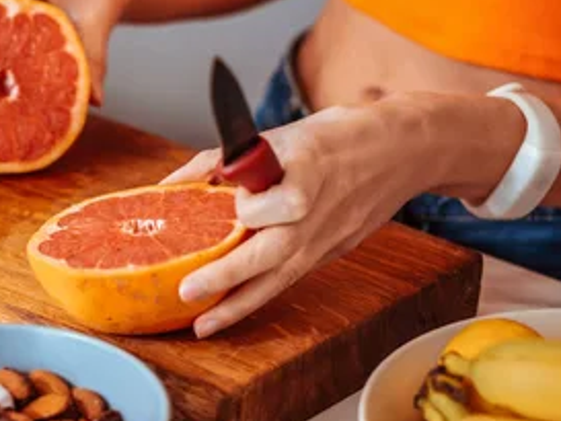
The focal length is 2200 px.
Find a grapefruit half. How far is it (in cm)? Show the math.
Location: (134, 255)
Edges: (42, 286), (239, 222)
Span in pixels = sqrt((239 - 42)**2 + (286 - 222)**2) = 207 px
Physical span ~ 10.7 cm
Depth = focal length * physical span / span in pixels = 2200 * 10.7 / 207 = 113.7 cm
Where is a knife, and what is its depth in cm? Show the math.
Location: (241, 136)
Edges: (214, 58), (262, 192)
Span in pixels = sqrt((262 - 214)**2 + (192 - 58)**2) = 142 px
Physical span ~ 6.8 cm
Depth = focal length * physical span / span in pixels = 2200 * 6.8 / 142 = 105.4 cm
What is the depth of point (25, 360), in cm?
108.2
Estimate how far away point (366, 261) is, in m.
1.223
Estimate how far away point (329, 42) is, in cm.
150.1
